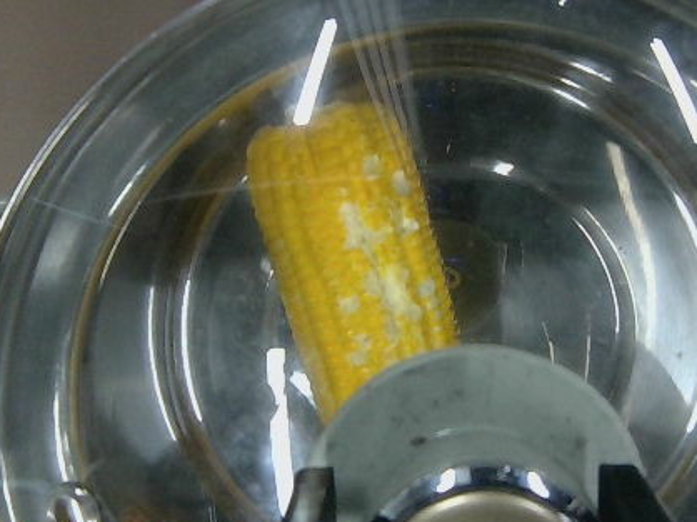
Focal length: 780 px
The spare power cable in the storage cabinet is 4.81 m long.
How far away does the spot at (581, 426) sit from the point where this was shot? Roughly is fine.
15 centimetres.
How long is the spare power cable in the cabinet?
4.81 m
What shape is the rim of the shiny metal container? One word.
Round
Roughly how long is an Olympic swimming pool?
An Olympic swimming pool is 50 metres long.
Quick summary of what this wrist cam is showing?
A yellow ear of corn sits in a shiny round metal container, with a round grey-white part of the gripper at the bottom of the view.
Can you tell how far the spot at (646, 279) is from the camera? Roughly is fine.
It's about 26 centimetres away.
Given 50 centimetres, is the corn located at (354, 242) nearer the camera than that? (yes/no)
Yes
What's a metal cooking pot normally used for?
It's used for cooking food, such as boiling or stewing, on a stove.
